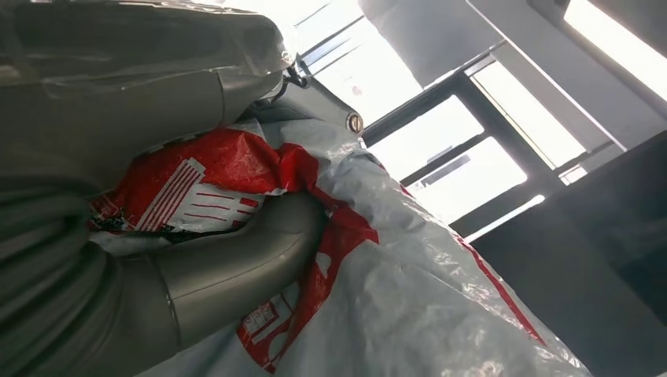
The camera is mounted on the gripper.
pixel (x=487, y=240) depth (from camera)	30.5 cm
sensor-to-pixel (x=519, y=286) distance	28.3 cm
range pixel (x=519, y=286) to pixel (x=487, y=240)	4.5 cm
